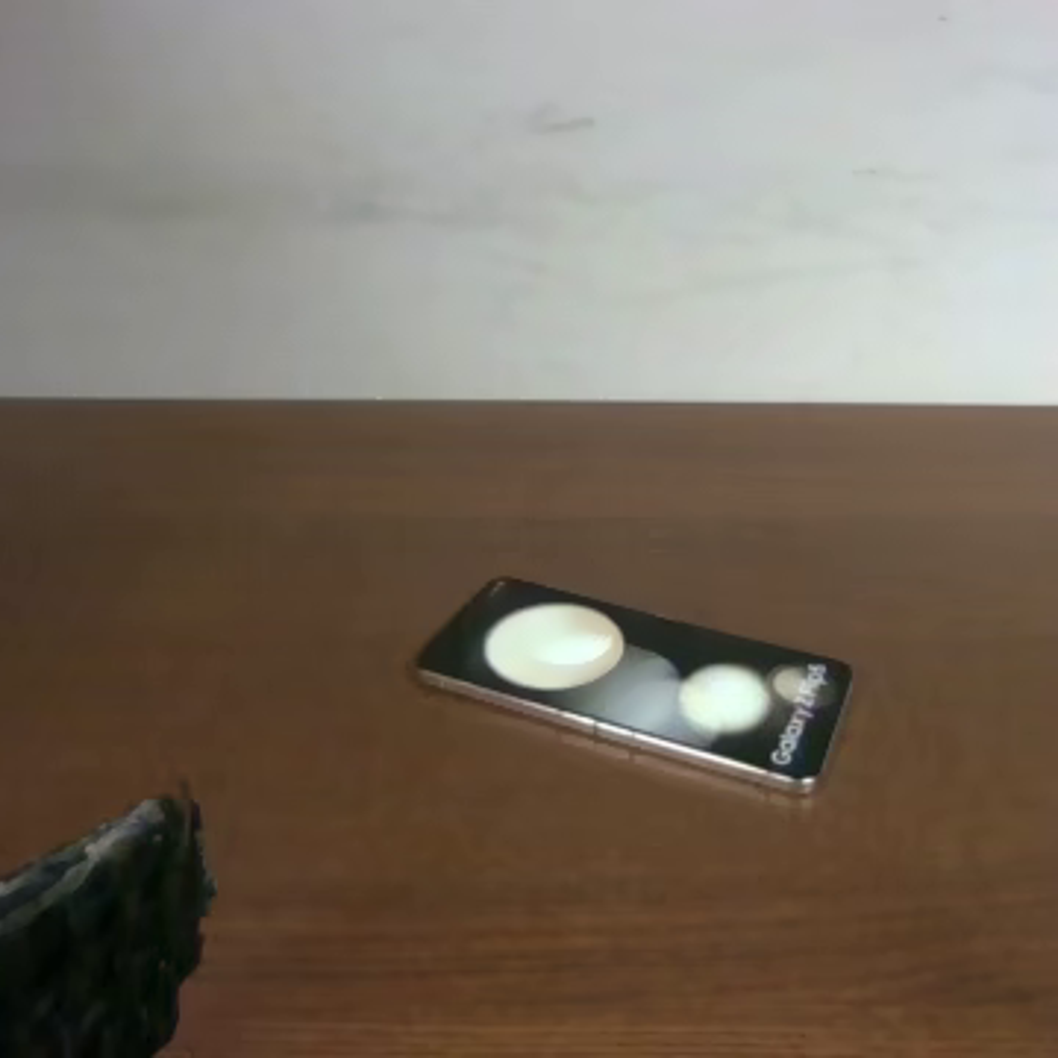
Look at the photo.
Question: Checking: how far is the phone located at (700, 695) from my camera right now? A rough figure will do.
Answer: 37 cm

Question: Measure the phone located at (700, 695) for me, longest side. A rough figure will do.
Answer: 17 cm

